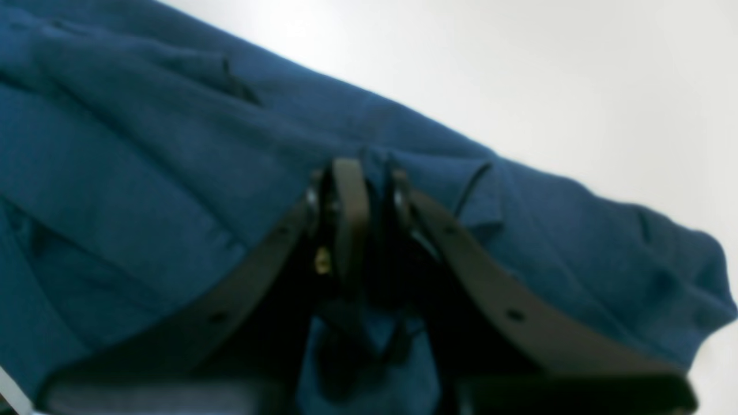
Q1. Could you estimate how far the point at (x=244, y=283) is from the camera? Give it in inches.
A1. 2.5 inches

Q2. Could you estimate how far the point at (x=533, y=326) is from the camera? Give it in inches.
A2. 2.2 inches

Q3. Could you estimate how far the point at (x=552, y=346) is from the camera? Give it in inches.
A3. 2.0 inches

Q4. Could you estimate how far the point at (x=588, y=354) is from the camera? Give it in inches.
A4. 1.9 inches

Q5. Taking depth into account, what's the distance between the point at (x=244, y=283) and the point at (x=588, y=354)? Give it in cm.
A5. 6.2 centimetres

